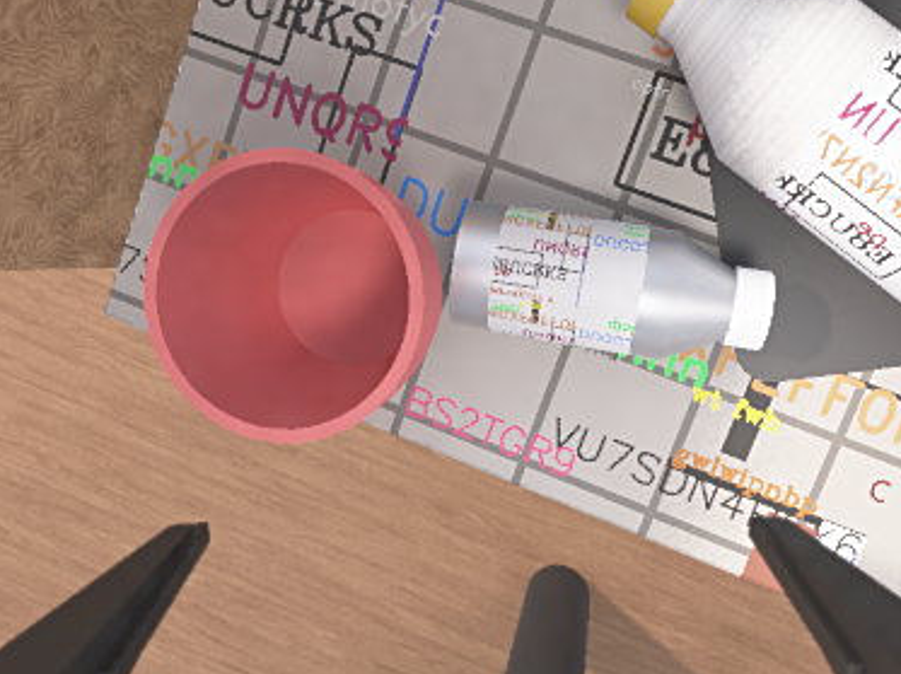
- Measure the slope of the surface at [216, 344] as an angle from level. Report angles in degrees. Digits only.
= 84
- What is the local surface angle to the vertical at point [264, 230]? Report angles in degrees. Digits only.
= 14
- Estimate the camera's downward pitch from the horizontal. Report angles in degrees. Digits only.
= 77
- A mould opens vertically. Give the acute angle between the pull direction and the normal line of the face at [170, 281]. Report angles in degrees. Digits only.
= 88
